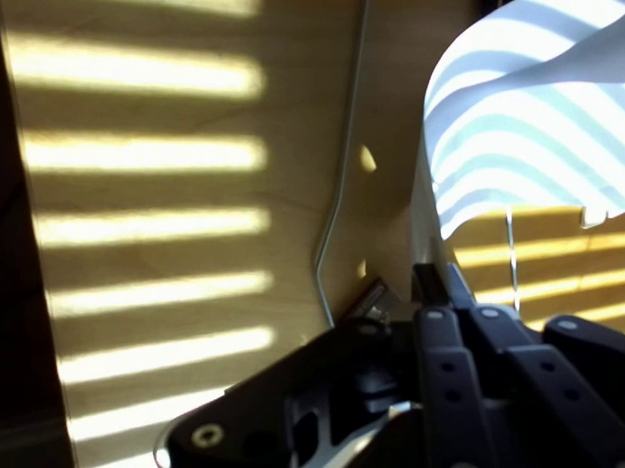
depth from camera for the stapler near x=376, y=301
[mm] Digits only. 251
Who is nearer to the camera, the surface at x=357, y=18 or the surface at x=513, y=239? surface at x=357, y=18
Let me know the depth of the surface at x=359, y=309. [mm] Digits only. 251
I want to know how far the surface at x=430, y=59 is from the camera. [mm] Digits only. 221
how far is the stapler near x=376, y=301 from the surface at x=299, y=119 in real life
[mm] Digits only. 104
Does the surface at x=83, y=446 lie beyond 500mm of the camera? No.
